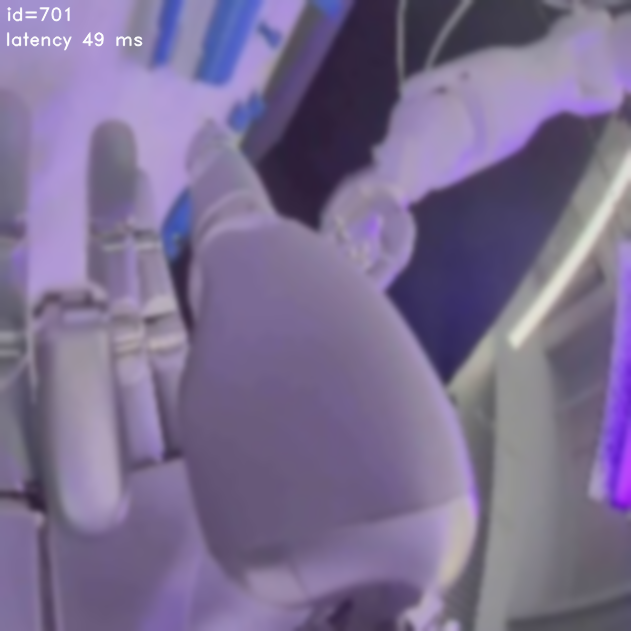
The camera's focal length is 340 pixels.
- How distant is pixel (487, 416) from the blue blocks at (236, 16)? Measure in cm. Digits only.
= 207.4
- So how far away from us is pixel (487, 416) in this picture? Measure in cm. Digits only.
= 185.2
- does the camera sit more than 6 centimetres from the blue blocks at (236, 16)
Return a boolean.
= true
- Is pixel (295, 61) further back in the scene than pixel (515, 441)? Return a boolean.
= false
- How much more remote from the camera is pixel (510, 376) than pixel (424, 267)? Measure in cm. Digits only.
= 94.9
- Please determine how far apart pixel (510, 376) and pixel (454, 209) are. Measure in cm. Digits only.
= 150.2
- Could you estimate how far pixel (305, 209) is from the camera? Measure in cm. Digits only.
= 106.4
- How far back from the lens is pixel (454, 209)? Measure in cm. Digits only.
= 107.7
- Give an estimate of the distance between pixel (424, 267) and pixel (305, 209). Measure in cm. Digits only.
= 46.7
